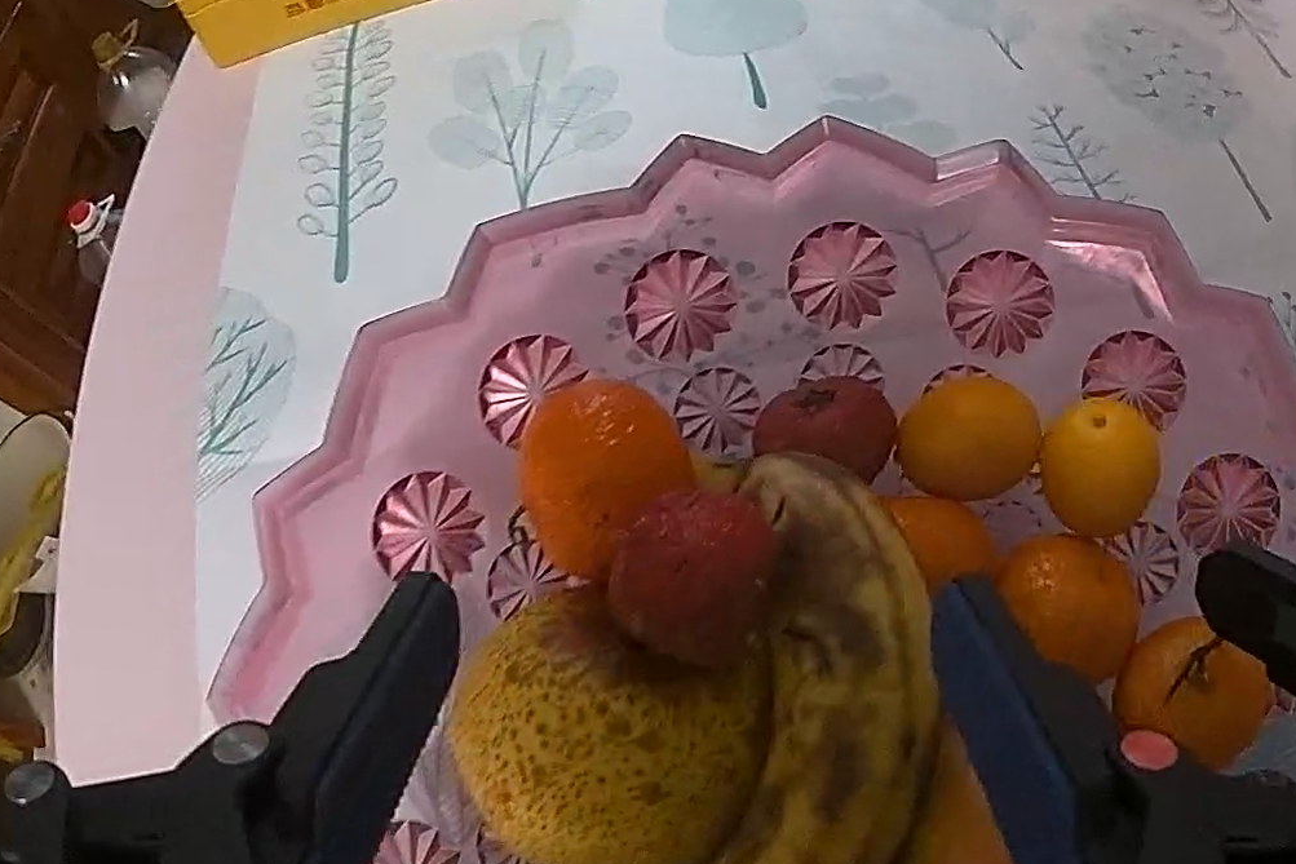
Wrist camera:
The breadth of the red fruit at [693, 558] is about 2.8 cm.
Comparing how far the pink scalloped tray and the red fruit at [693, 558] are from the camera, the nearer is the red fruit.
